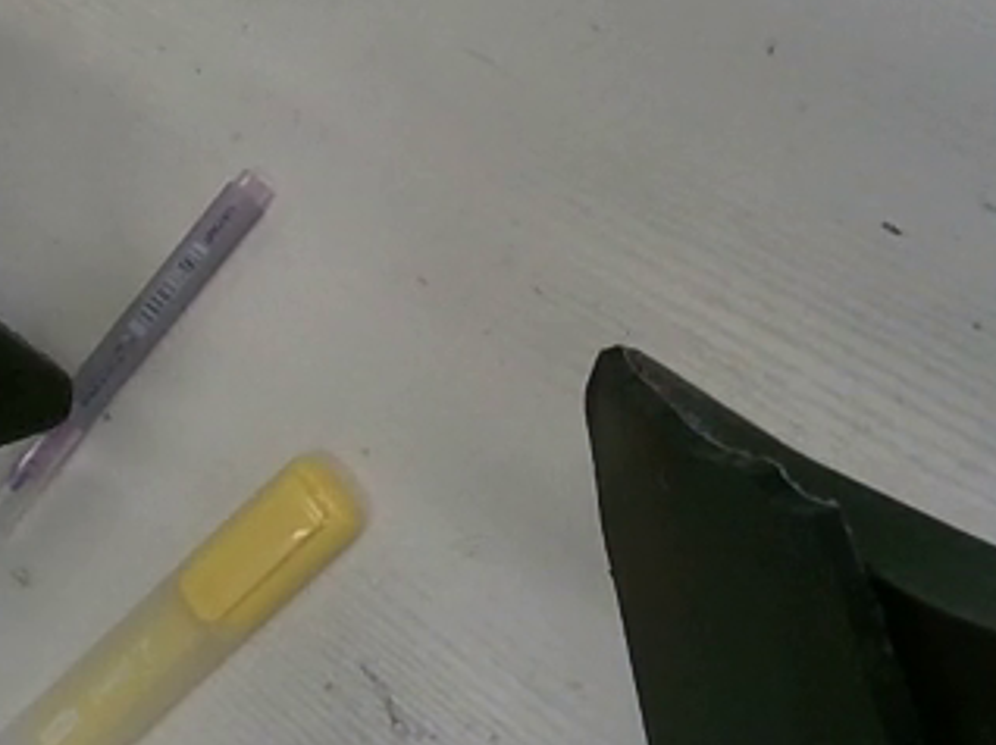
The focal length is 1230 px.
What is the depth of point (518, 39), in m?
0.319
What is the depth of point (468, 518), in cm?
29.6
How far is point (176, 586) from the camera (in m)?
0.302
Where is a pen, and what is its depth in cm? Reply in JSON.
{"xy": [242, 201], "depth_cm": 32.5}
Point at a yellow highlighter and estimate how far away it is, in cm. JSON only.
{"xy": [305, 518], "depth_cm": 29.3}
